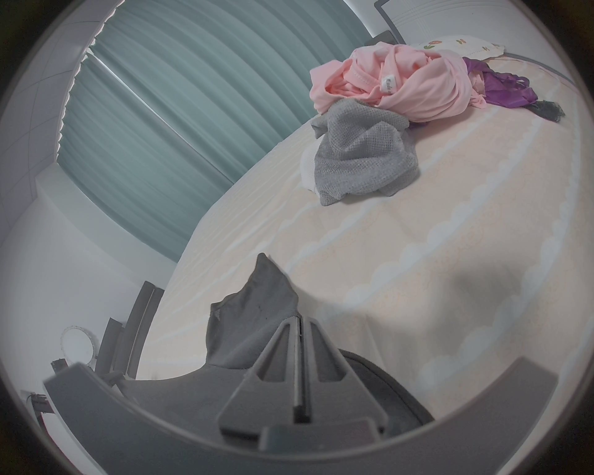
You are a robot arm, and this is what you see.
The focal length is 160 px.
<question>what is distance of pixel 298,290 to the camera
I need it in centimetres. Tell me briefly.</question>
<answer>Relative to the camera, pixel 298,290 sits at a depth of 16.1 cm.</answer>
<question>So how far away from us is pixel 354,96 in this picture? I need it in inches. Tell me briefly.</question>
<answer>Pixel 354,96 lies at roughly 6.0 in from the camera.</answer>
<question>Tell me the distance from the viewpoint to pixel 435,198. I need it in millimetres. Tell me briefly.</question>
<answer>From the viewpoint of this photo, pixel 435,198 is 117 mm away.</answer>
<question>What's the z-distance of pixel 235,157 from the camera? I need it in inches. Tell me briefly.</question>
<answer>Seen from the camera, pixel 235,157 lies at a depth of 47.8 in.</answer>
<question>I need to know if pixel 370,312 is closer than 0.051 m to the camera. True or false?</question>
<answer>false</answer>
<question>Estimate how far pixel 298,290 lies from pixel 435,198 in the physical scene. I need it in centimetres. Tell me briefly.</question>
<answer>The straight-line distance between pixel 435,198 and pixel 298,290 is 16.3 cm.</answer>
